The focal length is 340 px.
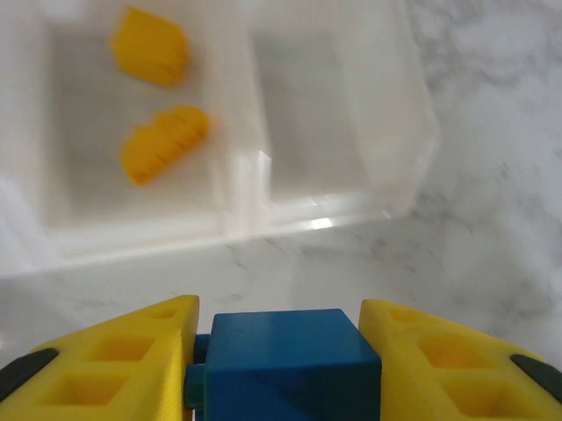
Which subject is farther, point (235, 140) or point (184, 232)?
point (184, 232)

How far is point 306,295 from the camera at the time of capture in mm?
253

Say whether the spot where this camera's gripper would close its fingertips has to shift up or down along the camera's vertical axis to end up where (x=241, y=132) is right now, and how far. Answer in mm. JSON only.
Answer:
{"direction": "up", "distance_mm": 70}

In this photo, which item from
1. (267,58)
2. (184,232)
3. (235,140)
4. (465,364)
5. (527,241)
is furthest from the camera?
(527,241)

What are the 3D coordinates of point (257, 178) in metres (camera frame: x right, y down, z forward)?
(-0.012, -0.017, 0.191)

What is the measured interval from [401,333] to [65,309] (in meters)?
0.221

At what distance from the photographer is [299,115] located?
0.910 ft

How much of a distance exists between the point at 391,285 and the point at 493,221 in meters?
0.118

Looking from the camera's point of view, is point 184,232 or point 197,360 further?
point 184,232

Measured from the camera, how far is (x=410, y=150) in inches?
8.90

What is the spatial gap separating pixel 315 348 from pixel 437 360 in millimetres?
26

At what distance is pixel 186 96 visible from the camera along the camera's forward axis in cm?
25.7

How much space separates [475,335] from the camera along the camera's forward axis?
0.071m

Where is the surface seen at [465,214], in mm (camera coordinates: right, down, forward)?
(162, 5, 298)

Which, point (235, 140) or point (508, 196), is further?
point (508, 196)

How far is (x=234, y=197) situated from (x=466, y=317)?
219mm

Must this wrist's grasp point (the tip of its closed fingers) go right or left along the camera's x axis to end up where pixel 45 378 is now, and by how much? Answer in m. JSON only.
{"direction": "left", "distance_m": 0.040}

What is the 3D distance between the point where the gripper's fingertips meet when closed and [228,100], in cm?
12.7

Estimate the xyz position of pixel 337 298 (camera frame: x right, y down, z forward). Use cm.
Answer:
(4.3, 6.7, 25.8)

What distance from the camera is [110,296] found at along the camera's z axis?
224 mm

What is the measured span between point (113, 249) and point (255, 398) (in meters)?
0.158

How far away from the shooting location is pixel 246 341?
79 millimetres

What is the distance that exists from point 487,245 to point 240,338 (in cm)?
28.9

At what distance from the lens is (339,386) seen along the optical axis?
0.072 meters

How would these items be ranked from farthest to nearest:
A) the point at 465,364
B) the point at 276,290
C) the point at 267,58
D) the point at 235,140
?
the point at 267,58
the point at 276,290
the point at 235,140
the point at 465,364

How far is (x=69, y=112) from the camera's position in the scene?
0.777 feet

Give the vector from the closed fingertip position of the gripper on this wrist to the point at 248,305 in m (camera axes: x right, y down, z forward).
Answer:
(-0.023, 0.039, 0.147)
